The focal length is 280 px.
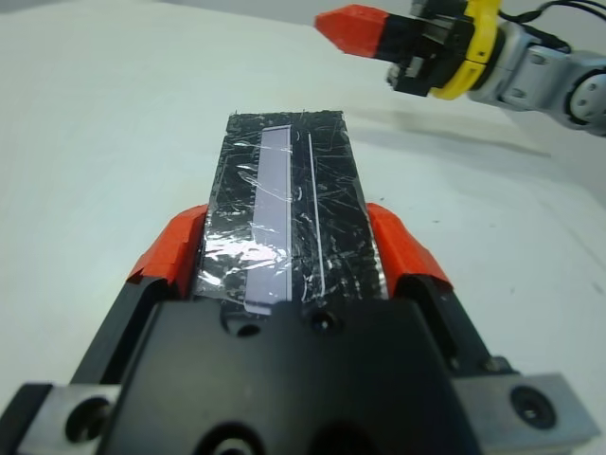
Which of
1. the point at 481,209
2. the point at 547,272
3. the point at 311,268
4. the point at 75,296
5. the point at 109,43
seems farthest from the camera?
the point at 109,43

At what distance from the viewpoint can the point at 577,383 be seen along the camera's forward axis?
0.346 feet

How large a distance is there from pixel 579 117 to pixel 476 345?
0.831ft

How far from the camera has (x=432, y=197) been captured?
0.190 m

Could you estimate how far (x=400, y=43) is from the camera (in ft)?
0.727

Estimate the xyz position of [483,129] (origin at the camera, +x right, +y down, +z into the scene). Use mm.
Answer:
(200, -110, 285)

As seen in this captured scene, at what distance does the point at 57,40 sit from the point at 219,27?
287mm

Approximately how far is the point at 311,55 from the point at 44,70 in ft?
1.173

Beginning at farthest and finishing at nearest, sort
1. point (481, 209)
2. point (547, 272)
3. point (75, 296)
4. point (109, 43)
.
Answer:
point (109, 43) → point (481, 209) → point (547, 272) → point (75, 296)

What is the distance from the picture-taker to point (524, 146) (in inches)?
10.37

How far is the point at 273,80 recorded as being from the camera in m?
0.344

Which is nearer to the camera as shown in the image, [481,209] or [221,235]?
[221,235]

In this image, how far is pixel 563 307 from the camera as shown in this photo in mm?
131

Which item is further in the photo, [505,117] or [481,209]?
[505,117]

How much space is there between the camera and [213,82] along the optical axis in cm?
32.0

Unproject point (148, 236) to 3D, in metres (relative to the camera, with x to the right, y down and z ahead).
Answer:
(-0.069, -0.001, 0.144)

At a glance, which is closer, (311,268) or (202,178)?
(311,268)

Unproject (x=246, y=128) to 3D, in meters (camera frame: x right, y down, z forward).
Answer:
(-0.019, -0.055, 0.142)

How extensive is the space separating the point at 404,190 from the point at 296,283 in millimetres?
137

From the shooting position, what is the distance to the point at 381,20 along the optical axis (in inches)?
8.59

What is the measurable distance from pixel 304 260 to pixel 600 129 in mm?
273

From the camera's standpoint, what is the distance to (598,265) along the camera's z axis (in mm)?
155

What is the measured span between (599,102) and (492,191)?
103 mm
